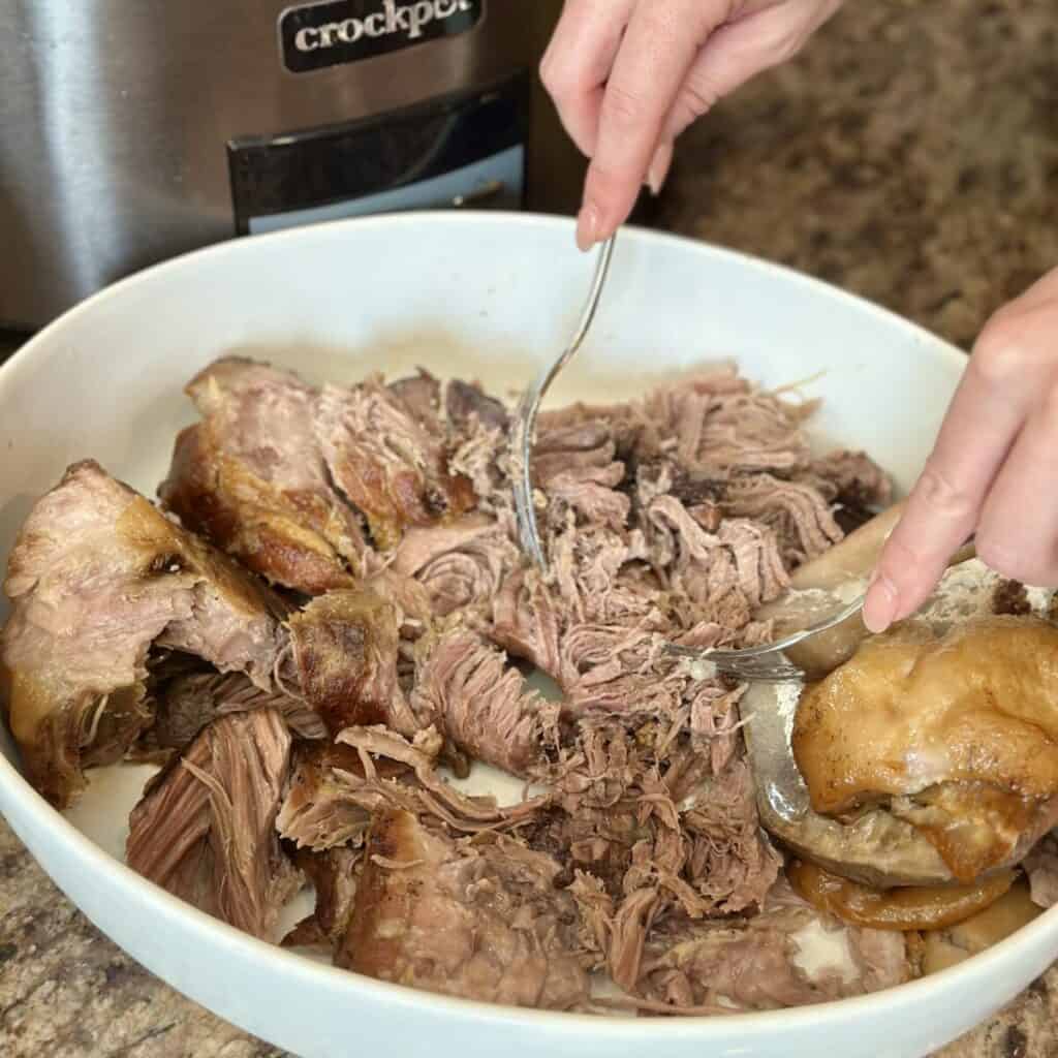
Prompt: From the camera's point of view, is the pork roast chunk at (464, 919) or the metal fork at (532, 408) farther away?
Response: The metal fork.

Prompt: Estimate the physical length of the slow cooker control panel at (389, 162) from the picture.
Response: Approximately 104 mm.

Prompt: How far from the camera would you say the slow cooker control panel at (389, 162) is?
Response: Approximately 679 mm.

